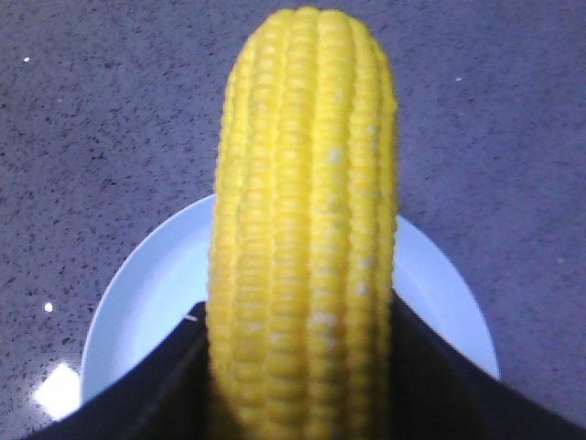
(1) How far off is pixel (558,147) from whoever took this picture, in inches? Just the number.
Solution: 11.3
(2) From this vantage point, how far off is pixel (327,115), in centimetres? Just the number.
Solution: 9.3
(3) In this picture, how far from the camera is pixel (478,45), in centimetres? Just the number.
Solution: 32.8
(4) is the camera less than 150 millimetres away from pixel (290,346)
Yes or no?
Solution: yes
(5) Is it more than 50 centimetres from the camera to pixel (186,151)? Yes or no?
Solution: no
